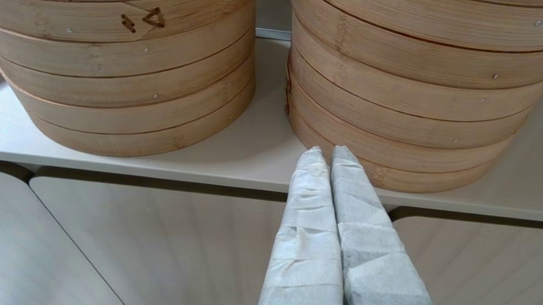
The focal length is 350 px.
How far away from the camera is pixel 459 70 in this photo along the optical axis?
222mm

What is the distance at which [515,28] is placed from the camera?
19.9cm

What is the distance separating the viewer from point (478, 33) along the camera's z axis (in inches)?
8.01

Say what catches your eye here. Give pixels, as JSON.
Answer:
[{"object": "cabinet fronts", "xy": [165, 252]}]

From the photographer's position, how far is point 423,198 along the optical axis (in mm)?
308
